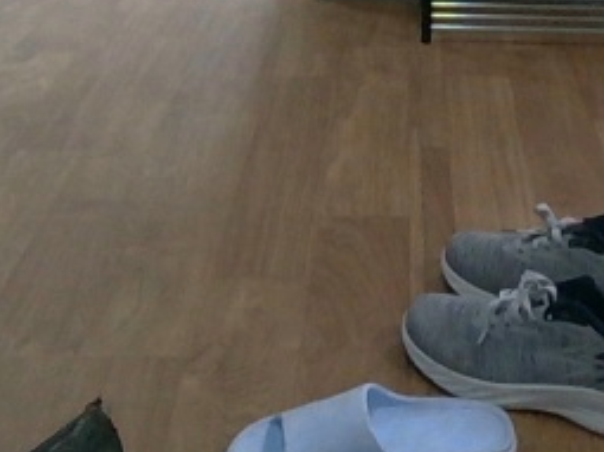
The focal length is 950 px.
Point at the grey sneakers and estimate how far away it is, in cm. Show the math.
Location: (550, 339)
Opposite edges: (534, 407), (569, 279)
Apparent span = √((569 - 534)² + (407 - 279)²) = 133 px
Physical span ≈ 10.8 cm
Distance from the camera = focal length · physical span / apparent span = 950 · 10.8 / 133 = 77.1 cm
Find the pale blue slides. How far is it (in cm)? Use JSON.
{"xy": [368, 443], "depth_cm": 67.8}
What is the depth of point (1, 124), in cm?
124.8
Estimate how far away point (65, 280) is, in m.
0.932
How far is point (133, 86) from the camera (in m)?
1.362
